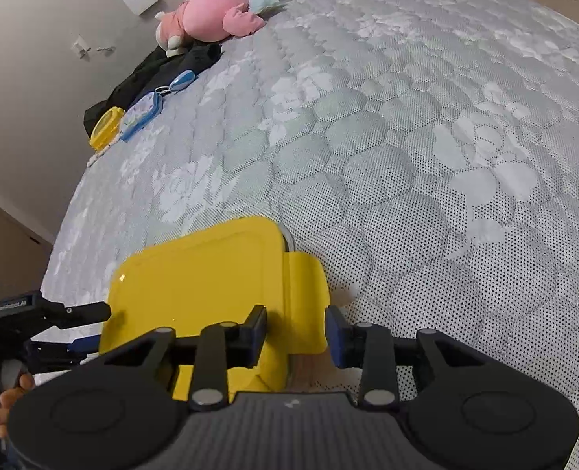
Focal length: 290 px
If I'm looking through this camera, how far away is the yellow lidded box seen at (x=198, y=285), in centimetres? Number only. 18.7
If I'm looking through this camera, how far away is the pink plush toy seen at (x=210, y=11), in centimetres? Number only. 71.9
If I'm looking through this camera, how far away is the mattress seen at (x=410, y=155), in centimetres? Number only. 26.1
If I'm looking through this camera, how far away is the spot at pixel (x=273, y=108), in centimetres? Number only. 41.4
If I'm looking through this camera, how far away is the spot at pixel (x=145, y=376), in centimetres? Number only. 6.0
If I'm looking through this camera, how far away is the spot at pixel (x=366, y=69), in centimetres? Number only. 37.2
